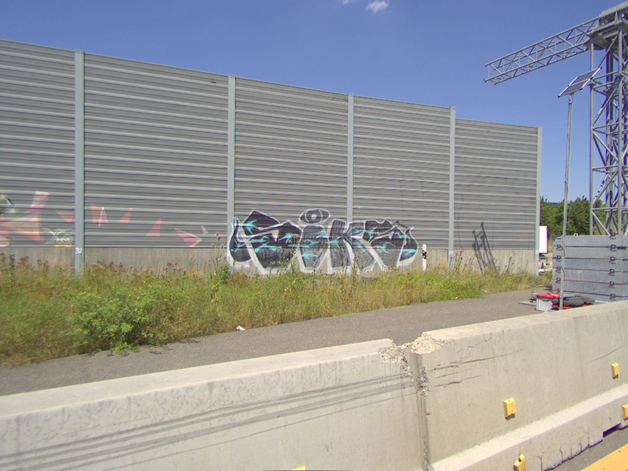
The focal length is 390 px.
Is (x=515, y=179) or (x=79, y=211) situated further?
(x=515, y=179)

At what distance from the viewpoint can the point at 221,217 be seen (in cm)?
1156

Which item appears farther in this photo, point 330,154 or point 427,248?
point 427,248

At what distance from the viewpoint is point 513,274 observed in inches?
534

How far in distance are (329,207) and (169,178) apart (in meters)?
5.01

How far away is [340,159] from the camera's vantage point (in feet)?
42.6

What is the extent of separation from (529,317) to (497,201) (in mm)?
8664

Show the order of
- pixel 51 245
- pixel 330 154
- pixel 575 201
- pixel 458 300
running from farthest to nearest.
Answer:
1. pixel 575 201
2. pixel 330 154
3. pixel 51 245
4. pixel 458 300

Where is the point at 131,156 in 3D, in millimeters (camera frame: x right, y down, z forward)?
(-5051, -2093, 10614)

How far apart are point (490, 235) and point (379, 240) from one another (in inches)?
184

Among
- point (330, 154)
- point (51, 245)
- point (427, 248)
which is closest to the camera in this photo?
point (51, 245)

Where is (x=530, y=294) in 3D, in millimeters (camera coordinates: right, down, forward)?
(5641, 1490, 10155)

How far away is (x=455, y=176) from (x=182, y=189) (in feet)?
31.6

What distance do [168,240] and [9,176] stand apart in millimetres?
4054

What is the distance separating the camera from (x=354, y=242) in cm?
1321

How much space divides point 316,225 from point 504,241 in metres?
7.72

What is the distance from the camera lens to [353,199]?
43.3ft

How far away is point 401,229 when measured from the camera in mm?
13758

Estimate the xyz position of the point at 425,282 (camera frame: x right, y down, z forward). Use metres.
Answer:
(2.77, 1.13, 9.62)

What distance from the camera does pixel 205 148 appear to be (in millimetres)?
11377

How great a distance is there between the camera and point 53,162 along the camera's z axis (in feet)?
32.7

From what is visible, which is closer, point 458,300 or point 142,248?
point 458,300

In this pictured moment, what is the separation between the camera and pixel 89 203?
10.3 metres
